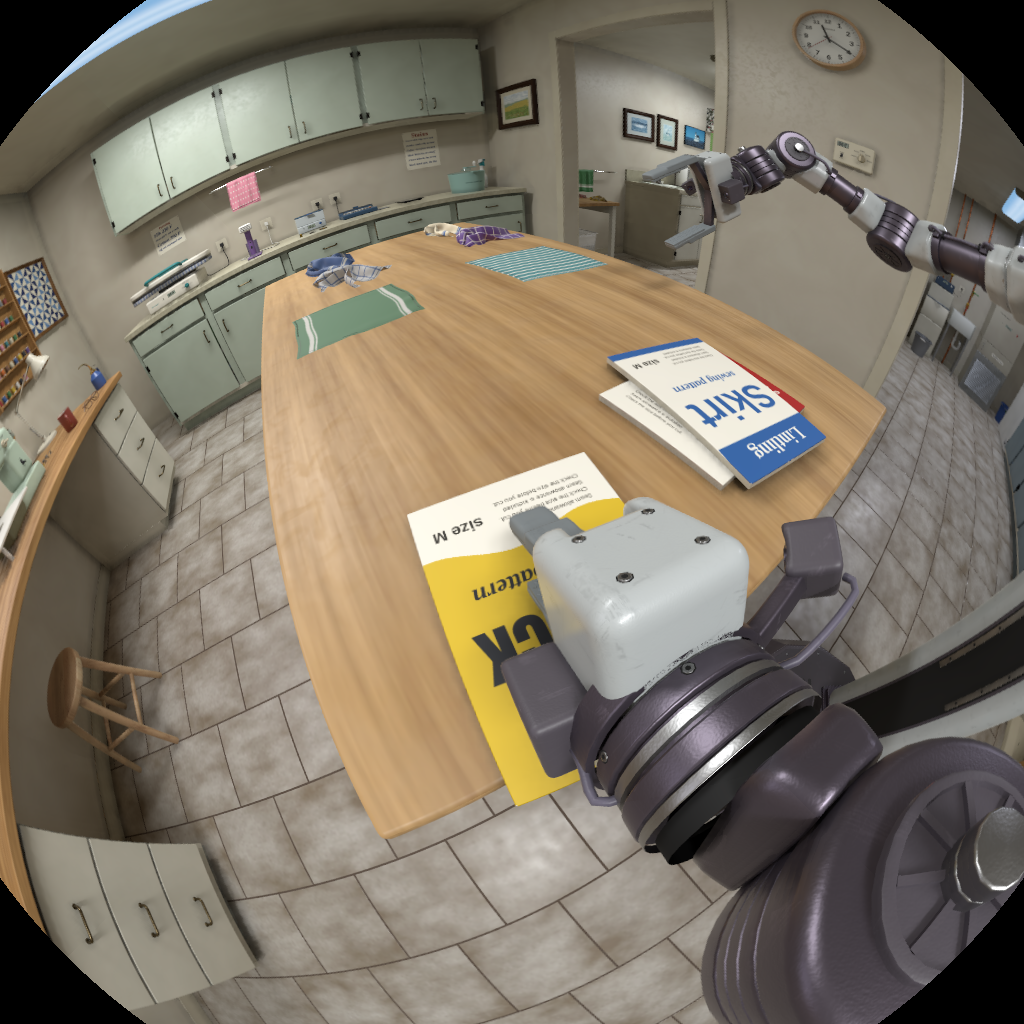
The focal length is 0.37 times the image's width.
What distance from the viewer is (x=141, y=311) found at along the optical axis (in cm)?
154.4

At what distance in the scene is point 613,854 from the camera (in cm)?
67.0

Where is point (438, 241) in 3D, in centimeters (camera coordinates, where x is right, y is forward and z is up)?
(-21.8, 91.2, 80.1)

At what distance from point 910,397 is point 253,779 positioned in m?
4.733

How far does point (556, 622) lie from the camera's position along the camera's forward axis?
0.369ft

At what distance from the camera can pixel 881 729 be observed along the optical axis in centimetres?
40.2

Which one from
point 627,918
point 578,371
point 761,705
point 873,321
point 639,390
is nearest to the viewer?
point 761,705

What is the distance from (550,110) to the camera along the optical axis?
146.7 cm

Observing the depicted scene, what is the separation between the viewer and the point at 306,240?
164.0 cm

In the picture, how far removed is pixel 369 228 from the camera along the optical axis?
5.979 ft

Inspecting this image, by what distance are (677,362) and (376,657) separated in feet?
1.330

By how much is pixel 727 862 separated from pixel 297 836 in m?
1.267

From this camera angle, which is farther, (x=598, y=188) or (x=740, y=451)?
(x=598, y=188)

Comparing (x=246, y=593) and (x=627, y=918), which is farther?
(x=246, y=593)

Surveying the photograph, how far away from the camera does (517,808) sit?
77.5 cm

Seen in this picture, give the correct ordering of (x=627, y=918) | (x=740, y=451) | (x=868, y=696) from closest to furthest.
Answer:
(x=740, y=451) → (x=868, y=696) → (x=627, y=918)

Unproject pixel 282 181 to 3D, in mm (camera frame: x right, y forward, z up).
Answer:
(-1622, 1592, 2336)

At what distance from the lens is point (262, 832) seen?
0.678m

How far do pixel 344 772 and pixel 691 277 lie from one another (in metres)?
4.470

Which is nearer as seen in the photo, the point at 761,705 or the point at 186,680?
the point at 761,705

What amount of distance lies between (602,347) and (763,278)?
5.186ft

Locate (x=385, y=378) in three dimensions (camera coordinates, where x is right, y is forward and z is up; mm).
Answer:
(-150, 414, 158)

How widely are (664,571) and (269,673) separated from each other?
4.494 ft
